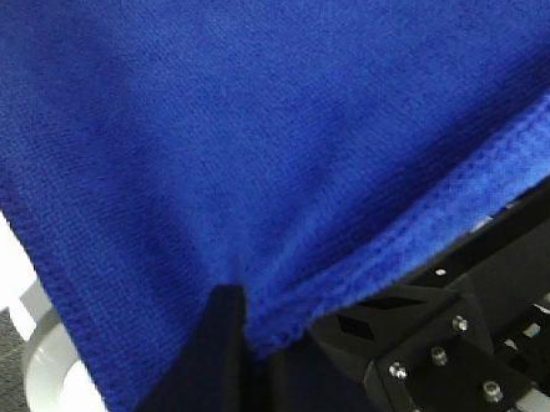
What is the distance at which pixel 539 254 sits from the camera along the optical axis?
48.3 centimetres

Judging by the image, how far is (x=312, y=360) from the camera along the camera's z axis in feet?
0.297

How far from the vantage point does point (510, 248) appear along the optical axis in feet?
1.539

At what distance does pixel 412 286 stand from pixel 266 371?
0.383 m

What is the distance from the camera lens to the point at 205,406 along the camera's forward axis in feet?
0.256

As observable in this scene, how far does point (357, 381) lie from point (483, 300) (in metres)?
0.145

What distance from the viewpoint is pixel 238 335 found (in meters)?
0.097

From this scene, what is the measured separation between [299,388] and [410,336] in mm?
318

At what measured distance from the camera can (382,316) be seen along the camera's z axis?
1.400 feet

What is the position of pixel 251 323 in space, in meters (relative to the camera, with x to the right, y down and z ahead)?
(-0.004, 0.019, 0.101)

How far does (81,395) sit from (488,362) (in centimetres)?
33.4

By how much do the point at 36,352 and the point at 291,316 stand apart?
0.483m

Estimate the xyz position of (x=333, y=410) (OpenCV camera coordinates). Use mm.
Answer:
(7, 25, 78)

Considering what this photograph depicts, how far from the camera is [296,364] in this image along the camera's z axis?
0.292 feet

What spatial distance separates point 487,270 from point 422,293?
67 millimetres

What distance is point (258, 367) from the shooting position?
9.6 cm

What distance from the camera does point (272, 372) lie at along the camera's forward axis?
87 mm

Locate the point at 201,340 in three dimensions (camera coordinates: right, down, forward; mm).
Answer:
(-11, 20, 95)
